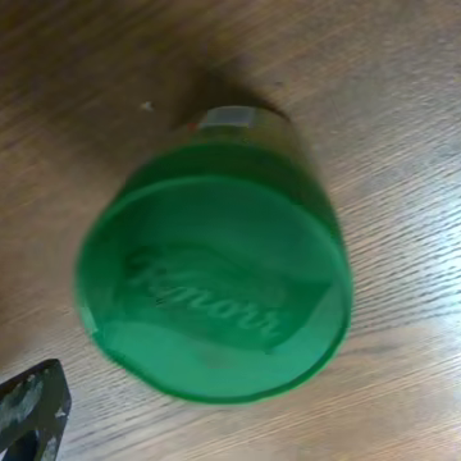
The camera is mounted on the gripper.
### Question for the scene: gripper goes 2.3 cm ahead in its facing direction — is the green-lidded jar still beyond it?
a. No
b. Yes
a

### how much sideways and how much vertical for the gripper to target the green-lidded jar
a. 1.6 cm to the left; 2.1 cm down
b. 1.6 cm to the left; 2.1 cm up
b

